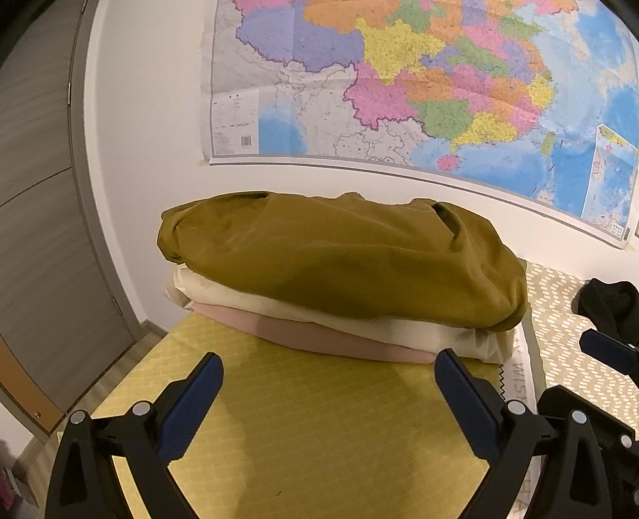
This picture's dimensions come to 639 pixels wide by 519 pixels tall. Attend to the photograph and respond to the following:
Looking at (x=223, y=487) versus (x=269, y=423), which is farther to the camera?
(x=269, y=423)

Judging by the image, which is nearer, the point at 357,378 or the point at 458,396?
the point at 458,396

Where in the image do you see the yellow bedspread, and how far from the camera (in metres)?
(310,434), 0.186 metres

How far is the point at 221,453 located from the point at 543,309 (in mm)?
487

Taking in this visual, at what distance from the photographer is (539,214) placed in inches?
12.86

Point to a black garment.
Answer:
(616, 306)

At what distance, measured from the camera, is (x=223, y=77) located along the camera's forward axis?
0.435 meters

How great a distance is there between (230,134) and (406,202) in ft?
1.275

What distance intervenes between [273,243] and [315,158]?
0.252 m

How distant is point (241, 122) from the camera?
0.475 m

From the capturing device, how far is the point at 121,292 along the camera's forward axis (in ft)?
3.361

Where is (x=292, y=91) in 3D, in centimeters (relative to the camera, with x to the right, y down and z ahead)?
(-5.1, -31.1, 40.9)

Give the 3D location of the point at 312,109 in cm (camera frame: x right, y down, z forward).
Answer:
(-1.3, -27.0, 41.5)

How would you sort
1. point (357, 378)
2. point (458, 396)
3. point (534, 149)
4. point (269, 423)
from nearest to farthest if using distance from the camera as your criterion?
point (458, 396) → point (269, 423) → point (357, 378) → point (534, 149)

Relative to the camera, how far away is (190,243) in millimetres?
311

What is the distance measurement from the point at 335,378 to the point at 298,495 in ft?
0.408

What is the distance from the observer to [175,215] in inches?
13.58

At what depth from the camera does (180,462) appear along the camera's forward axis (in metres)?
0.145

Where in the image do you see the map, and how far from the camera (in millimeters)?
(412,81), 327 millimeters

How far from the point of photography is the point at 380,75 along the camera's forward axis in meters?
0.342
